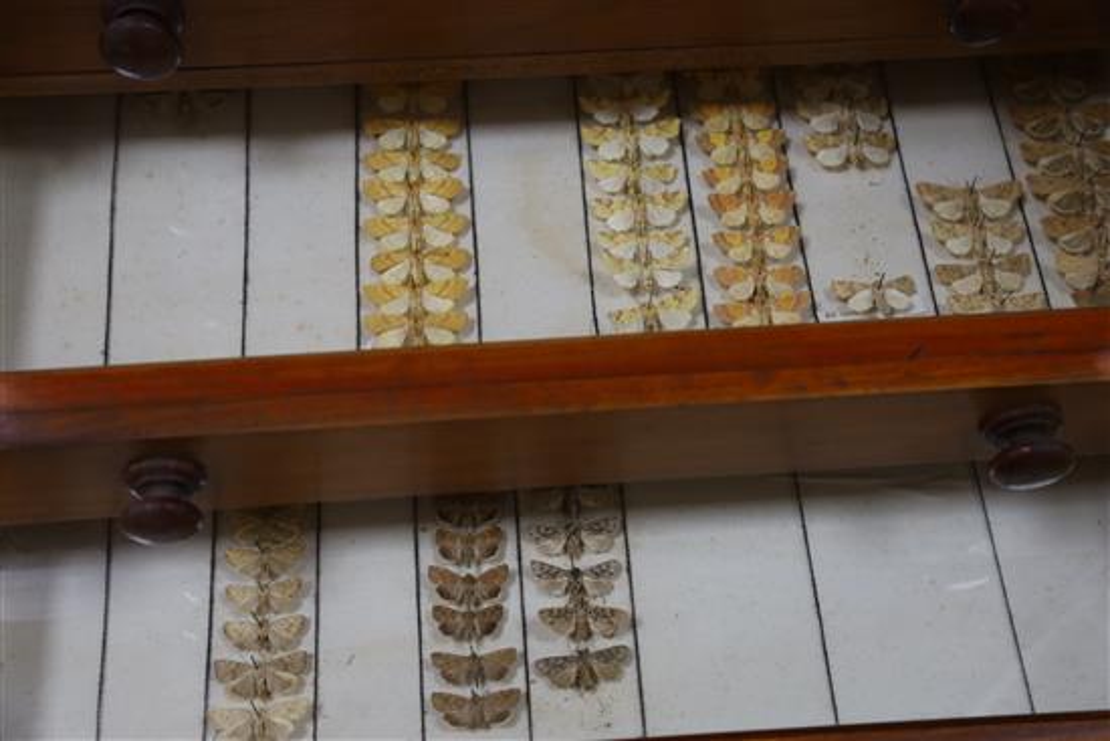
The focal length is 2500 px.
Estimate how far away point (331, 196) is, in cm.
85.2
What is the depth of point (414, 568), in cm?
80.6
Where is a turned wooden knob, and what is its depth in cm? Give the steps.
Position in the image: (1028, 449)
Opposite edges: (1006, 410), (1050, 485)
Size in the image = √((1050 - 1006)² + (485 - 410)²) = 87 px
True size ≈ 2.7 cm
Depth = focal length × true size / size in the image = 2500 × 2.7 / 87 = 77.6 cm
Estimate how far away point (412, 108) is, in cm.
86.7
